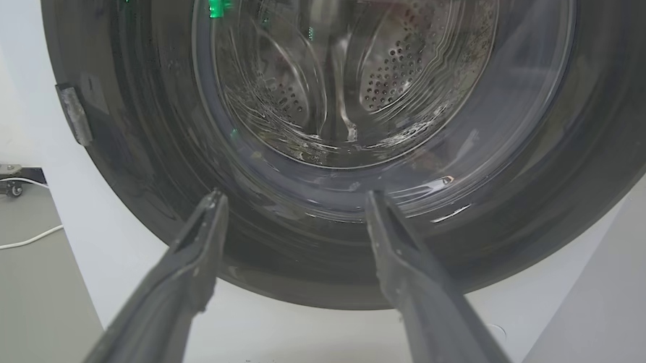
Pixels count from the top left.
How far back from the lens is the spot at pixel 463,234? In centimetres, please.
approximately 36.4 centimetres
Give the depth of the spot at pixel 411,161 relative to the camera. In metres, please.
approximately 0.400 metres
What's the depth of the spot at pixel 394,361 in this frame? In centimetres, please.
approximately 53.0 centimetres
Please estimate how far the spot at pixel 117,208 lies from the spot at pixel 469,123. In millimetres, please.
approximately 372 millimetres
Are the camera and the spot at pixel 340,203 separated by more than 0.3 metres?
yes
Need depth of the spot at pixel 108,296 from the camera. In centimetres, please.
approximately 41.2 centimetres
